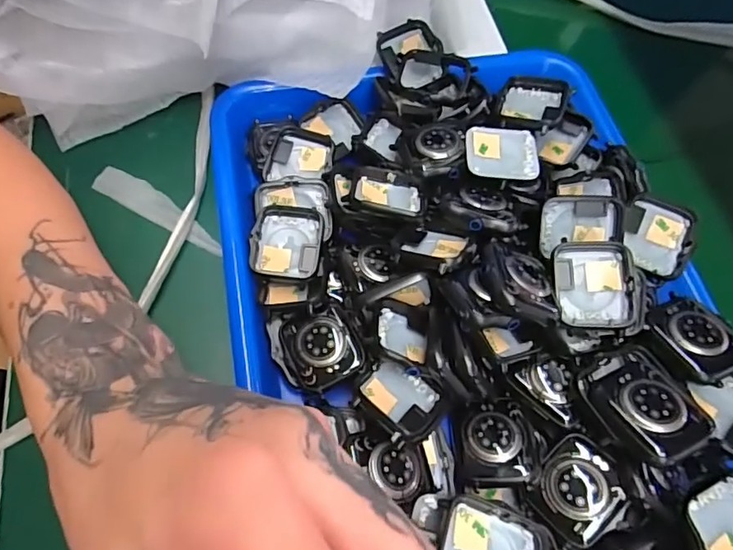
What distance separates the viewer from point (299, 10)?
0.300 metres

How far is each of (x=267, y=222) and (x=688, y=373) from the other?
0.222 m

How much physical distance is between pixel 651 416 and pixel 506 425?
6.0cm

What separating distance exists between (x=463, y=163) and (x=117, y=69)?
20.3cm

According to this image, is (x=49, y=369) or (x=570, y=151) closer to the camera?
(x=49, y=369)

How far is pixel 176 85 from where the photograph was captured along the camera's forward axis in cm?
31.9

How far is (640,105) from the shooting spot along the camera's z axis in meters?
0.521

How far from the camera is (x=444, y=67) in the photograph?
0.327 meters

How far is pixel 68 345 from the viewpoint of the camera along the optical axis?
17.3 cm

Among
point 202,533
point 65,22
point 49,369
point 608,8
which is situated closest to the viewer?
point 202,533

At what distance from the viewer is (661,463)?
22.1 cm

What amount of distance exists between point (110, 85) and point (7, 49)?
5.3 centimetres

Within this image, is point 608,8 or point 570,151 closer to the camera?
point 570,151

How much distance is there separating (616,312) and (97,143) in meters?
0.320

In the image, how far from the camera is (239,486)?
124 millimetres

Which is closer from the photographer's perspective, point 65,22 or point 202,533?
point 202,533

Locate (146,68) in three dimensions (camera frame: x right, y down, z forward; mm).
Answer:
(-131, -122, 293)

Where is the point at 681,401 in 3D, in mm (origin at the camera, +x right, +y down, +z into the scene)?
(134, 54, 233)

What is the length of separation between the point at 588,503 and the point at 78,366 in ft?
0.705

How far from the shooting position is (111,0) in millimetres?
247

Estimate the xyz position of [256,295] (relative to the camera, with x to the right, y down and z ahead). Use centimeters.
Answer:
(-5.9, 1.0, 26.7)

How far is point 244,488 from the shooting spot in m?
0.124

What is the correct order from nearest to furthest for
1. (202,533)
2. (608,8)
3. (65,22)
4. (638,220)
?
(202,533)
(65,22)
(638,220)
(608,8)
